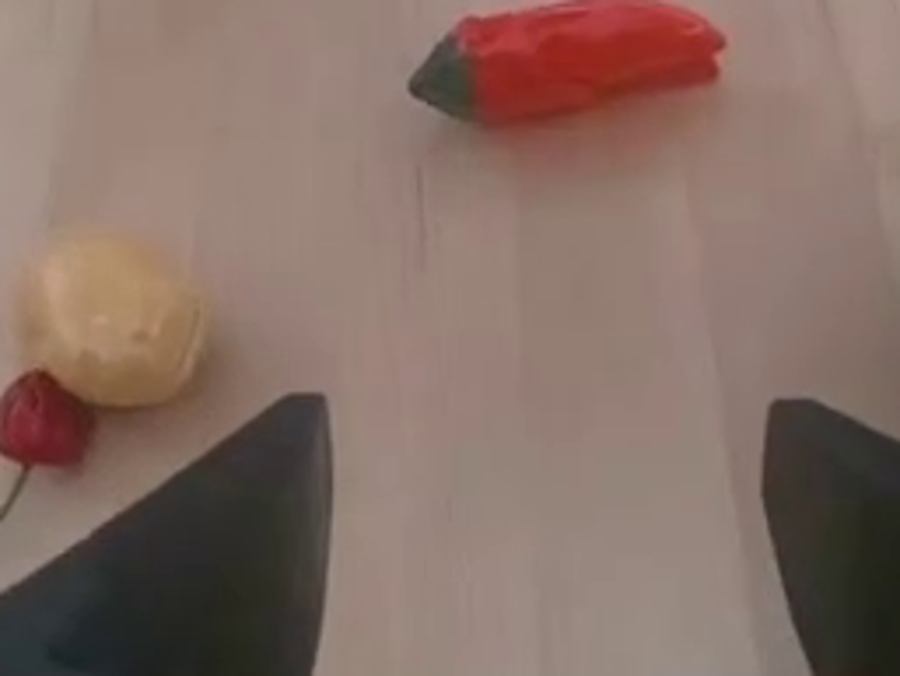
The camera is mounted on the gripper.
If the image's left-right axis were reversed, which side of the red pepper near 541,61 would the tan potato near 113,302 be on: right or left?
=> right
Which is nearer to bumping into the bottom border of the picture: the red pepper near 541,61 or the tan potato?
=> the tan potato
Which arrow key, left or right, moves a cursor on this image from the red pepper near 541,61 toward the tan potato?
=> left
